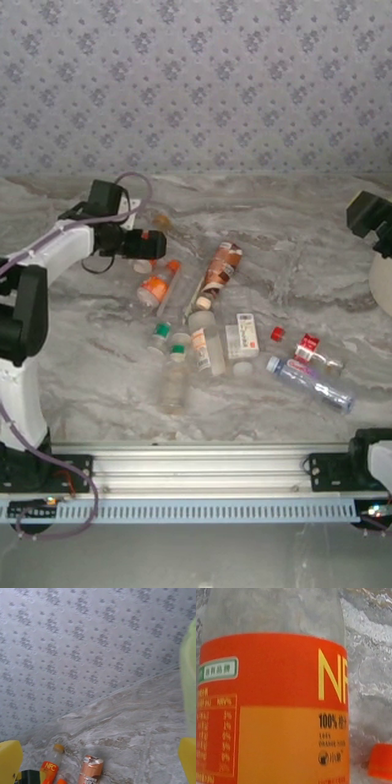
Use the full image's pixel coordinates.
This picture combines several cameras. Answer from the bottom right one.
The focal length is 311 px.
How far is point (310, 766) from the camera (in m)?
0.09
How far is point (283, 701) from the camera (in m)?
0.10
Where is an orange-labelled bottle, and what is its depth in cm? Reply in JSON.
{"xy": [274, 750], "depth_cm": 9.2}
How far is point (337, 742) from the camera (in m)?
0.10
